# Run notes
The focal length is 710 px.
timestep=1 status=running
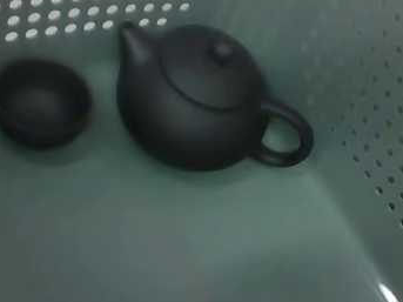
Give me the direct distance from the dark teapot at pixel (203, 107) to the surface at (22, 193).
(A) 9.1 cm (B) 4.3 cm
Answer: (A)
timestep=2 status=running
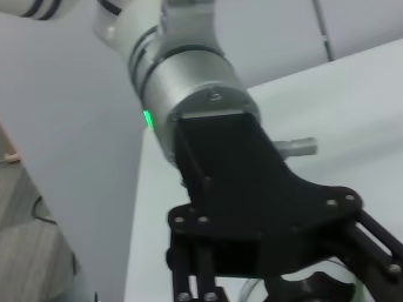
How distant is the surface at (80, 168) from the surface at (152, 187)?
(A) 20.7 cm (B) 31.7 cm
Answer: (A)
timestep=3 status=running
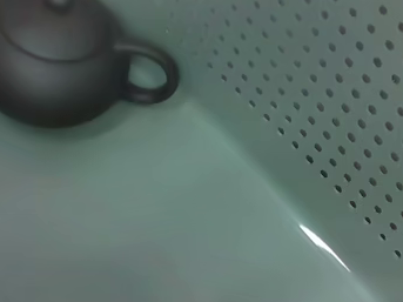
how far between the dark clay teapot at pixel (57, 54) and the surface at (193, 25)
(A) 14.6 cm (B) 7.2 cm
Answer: (B)
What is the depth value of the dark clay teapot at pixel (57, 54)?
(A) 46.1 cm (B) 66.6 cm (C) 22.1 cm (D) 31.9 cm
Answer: (D)
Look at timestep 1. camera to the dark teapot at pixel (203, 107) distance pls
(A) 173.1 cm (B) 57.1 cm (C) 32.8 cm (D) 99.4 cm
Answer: (C)
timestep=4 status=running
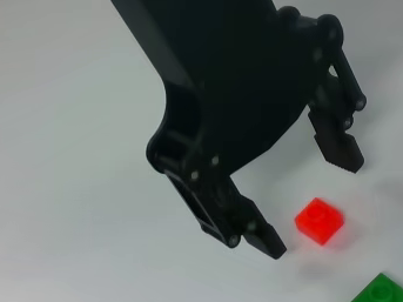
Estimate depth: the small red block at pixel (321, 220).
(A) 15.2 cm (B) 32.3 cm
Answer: (B)
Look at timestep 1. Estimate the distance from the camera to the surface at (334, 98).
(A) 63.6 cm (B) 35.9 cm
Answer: (B)
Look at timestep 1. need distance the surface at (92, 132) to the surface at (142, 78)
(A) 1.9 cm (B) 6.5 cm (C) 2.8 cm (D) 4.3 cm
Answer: (D)
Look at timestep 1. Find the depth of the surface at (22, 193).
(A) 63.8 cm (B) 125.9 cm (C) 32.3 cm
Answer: (C)
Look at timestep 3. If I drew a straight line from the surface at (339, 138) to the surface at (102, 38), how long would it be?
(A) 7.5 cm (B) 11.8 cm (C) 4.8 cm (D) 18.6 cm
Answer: (B)
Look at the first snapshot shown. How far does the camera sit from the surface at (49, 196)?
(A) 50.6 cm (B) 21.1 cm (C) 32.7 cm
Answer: (C)
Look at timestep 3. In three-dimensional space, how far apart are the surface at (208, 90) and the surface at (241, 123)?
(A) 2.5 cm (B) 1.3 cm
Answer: (A)
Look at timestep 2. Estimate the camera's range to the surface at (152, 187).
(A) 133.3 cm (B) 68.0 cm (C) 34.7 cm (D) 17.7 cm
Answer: (B)
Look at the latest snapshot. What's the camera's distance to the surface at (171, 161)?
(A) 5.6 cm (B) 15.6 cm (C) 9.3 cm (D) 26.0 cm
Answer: (D)
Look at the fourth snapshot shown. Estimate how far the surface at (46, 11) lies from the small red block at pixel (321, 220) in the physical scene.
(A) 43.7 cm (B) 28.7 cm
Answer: (B)
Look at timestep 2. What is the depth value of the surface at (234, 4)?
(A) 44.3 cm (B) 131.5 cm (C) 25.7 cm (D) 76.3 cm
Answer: (D)
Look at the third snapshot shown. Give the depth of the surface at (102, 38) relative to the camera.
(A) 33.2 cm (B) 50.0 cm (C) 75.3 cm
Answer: (A)
